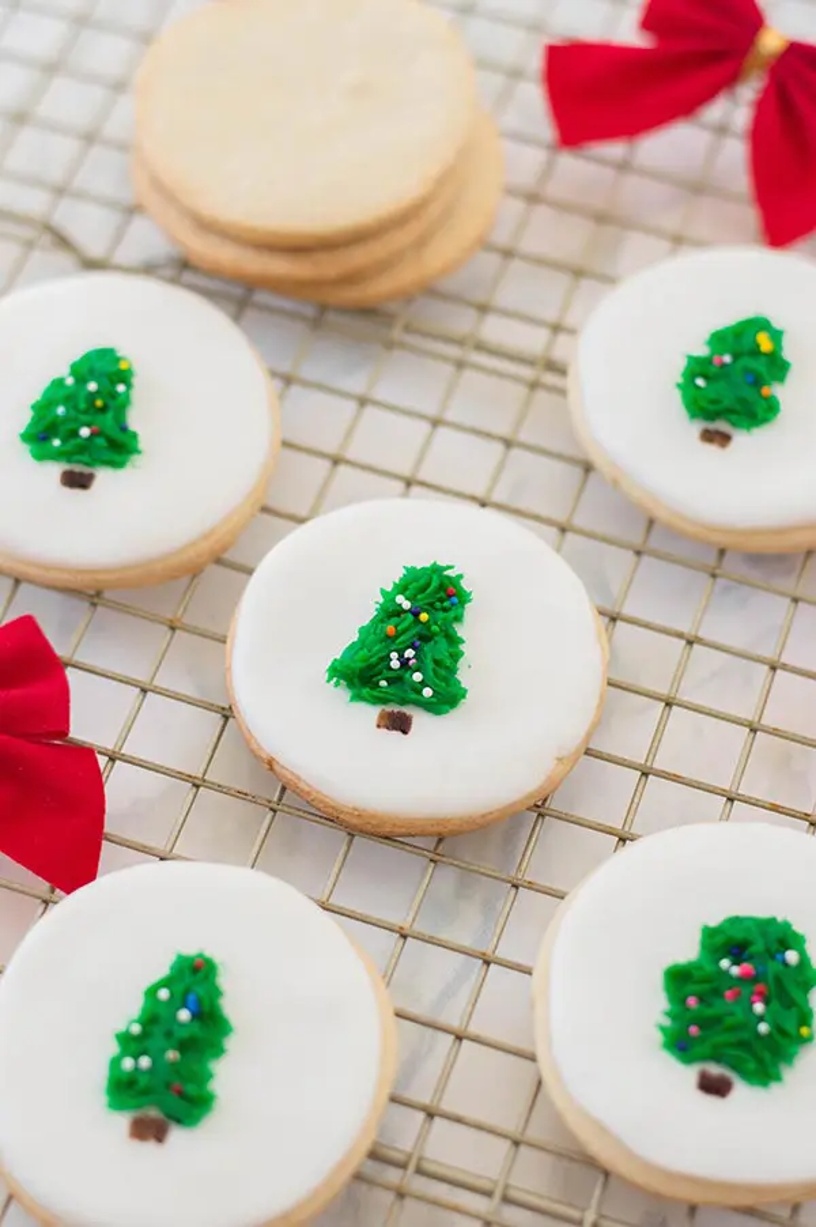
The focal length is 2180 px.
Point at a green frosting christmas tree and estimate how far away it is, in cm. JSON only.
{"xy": [170, 1050], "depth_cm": 37.1}
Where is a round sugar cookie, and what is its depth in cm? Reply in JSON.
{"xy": [415, 665], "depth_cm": 40.1}
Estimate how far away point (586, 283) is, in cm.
48.2
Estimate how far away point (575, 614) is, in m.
0.417
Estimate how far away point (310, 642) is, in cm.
41.1
